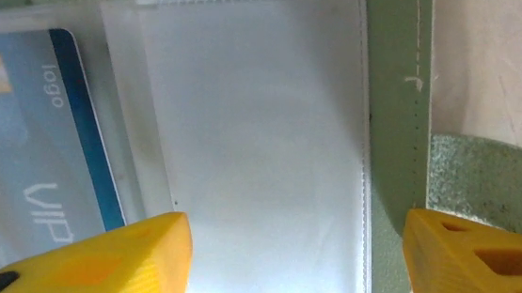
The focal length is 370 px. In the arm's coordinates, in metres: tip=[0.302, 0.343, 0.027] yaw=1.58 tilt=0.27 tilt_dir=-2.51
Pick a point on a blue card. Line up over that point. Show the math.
Blue card: at (55, 193)
Spot straight below the gripper: (297, 224)
Gap right in the image: about -0.071 m
Gap up in the image: about 0.004 m
Image right, in the arm's axes = (cos(yaw), sin(yaw)) = (cos(1.58), sin(1.58)) = (-0.009, 1.000)
Image up, in the arm's axes = (-sin(yaw), cos(yaw)) = (-1.000, -0.009)
Move = gap right * image right + gap up * image up = -0.071 * (-0.009, 1.000) + 0.004 * (-1.000, -0.009) = (-0.003, -0.071) m
New position = tip + move = (0.302, 0.343) + (-0.003, -0.071) = (0.299, 0.272) m
Distance to move = sqrt((-0.003)^2 + (-0.071)^2) = 0.071 m
Lined up before the move (within 0.02 m)? 0.071 >= 0.02, so no
